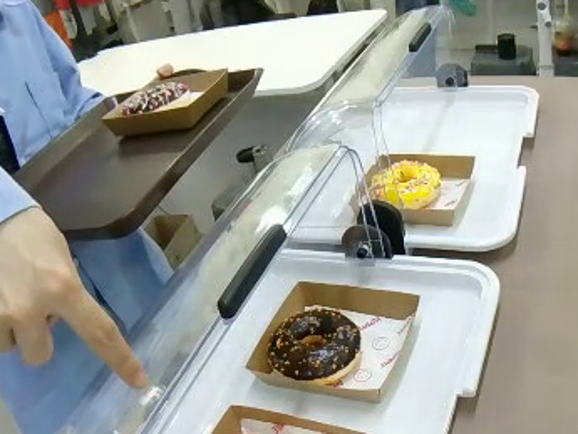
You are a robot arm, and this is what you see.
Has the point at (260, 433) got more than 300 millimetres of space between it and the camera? yes
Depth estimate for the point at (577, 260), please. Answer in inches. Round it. That's 25 inches.
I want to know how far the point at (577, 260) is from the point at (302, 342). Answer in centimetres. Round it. Estimated: 32 centimetres.
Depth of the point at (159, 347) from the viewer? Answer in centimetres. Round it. It's roughly 41 centimetres from the lens.
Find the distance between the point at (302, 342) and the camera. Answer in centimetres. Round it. Approximately 59 centimetres.
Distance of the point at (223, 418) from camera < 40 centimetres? no
